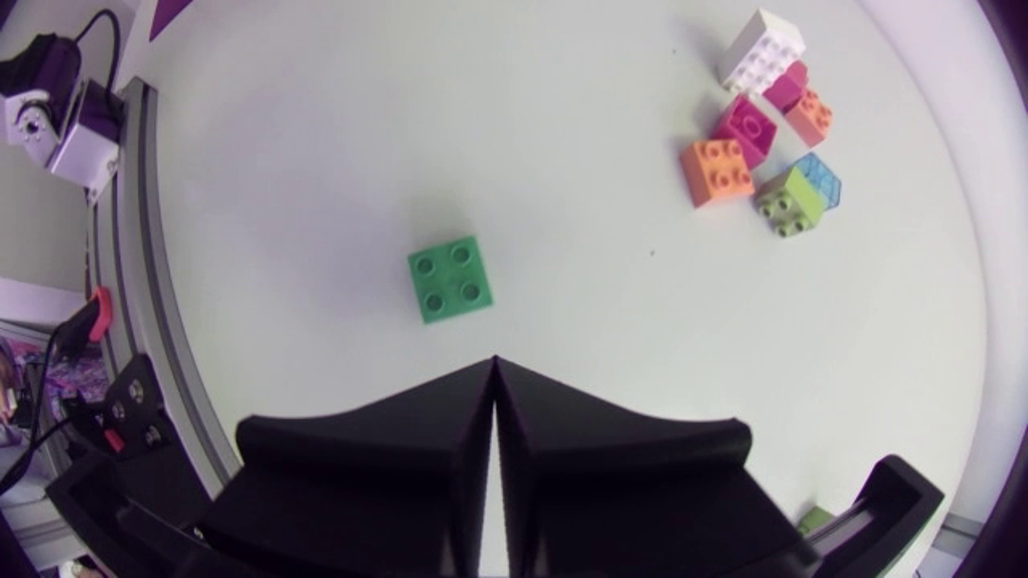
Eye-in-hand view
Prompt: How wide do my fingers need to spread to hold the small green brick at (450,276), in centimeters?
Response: 3.1

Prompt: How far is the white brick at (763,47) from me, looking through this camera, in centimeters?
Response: 13.7

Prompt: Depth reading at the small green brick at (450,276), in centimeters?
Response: 15.5

